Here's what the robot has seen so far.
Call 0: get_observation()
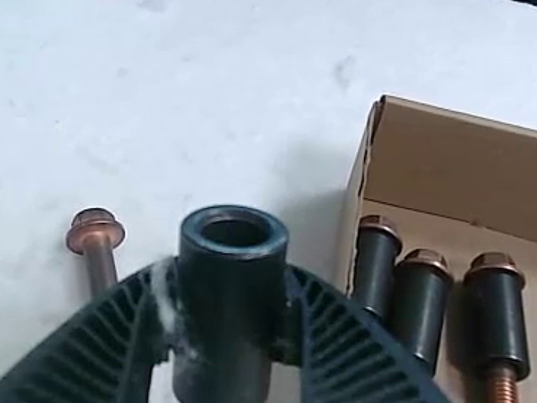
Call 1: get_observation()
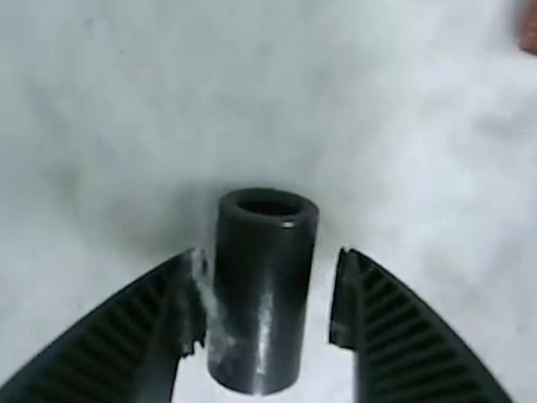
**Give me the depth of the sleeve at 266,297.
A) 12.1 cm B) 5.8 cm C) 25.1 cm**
A

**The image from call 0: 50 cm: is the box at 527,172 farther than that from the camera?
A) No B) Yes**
A

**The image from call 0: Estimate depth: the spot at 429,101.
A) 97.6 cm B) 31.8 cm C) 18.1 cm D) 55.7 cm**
B

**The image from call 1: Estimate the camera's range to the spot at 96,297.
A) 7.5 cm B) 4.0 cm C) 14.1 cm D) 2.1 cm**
C

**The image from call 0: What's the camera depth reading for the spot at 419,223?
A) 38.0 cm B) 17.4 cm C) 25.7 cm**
C

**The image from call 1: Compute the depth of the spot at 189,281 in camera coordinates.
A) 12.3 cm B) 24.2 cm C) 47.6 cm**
A

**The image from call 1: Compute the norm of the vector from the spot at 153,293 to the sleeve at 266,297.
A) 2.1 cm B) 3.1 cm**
A

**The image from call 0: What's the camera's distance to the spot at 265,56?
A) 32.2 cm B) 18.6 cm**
A

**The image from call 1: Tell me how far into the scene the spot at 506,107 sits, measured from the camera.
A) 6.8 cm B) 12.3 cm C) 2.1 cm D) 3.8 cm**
B

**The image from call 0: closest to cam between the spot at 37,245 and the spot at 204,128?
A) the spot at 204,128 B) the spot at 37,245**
B

